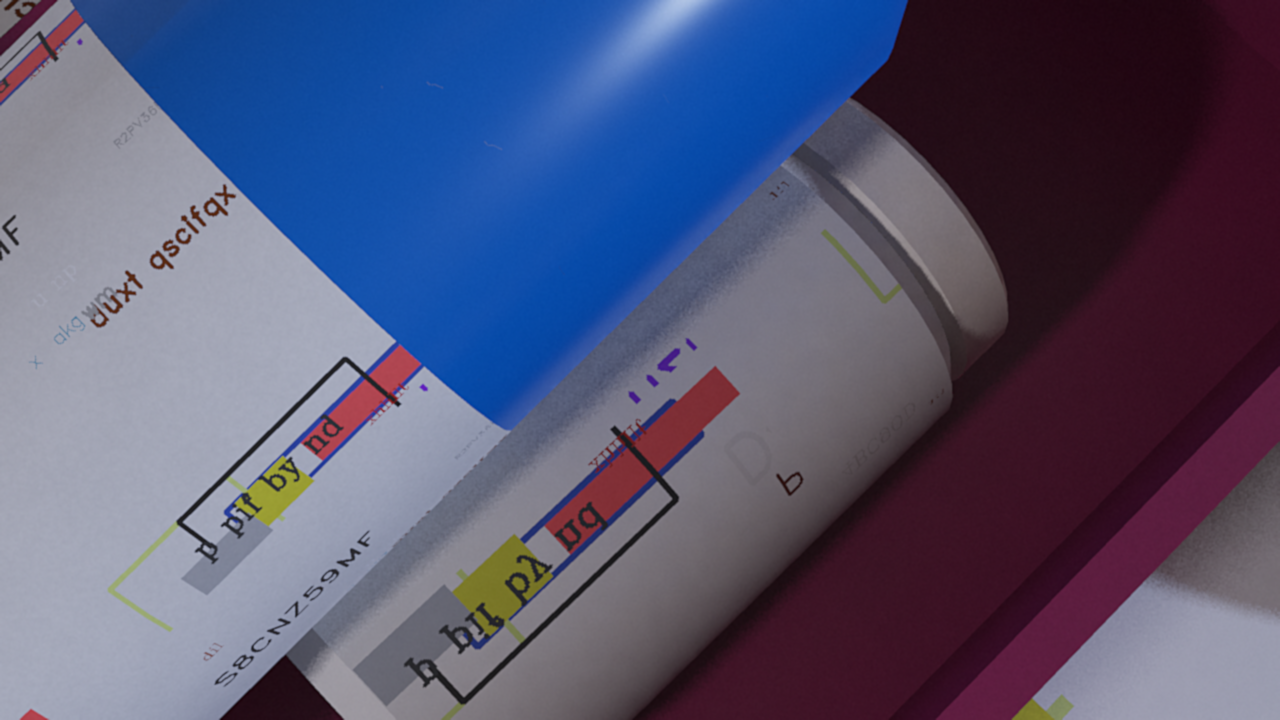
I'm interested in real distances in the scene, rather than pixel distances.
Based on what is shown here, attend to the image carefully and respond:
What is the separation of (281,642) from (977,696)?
9.6 centimetres

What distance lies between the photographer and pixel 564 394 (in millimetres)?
300

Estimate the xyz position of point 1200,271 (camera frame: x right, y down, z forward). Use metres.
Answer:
(0.117, -0.019, 0.383)

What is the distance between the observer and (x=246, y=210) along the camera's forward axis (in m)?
0.223

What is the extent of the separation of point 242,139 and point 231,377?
0.029m

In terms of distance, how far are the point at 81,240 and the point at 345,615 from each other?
0.088 meters

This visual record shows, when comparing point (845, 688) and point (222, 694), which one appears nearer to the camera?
point (222, 694)

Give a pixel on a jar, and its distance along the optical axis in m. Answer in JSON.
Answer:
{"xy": [681, 452], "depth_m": 0.299}

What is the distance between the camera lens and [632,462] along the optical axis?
297mm

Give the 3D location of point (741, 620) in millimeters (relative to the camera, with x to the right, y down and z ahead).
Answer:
(20, 51, 362)

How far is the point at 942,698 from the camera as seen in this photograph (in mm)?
267

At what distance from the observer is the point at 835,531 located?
0.367 metres

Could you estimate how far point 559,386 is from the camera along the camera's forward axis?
0.987 feet

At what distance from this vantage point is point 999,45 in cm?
39.7

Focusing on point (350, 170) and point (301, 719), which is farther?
point (301, 719)

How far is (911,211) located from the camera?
31.3 centimetres

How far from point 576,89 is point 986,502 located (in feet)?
0.566

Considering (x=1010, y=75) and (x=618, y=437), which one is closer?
(x=618, y=437)
